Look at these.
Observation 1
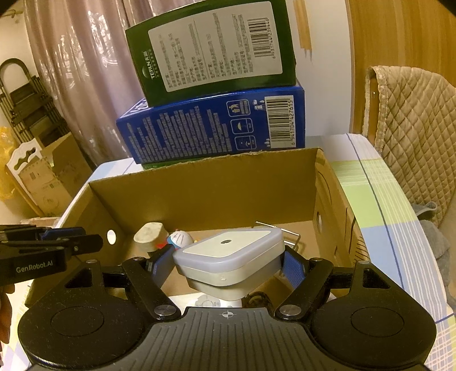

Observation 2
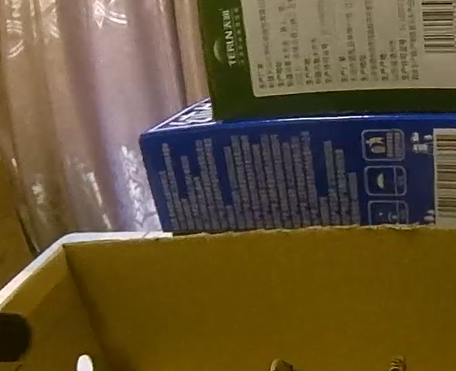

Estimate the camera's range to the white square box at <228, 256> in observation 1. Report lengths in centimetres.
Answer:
9.9 centimeters
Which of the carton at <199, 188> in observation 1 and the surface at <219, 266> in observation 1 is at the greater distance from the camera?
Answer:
The carton at <199, 188> in observation 1
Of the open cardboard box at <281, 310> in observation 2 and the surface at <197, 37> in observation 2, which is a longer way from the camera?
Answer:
The surface at <197, 37> in observation 2
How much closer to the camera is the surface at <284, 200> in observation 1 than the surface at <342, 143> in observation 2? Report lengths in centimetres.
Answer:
6.6 centimeters
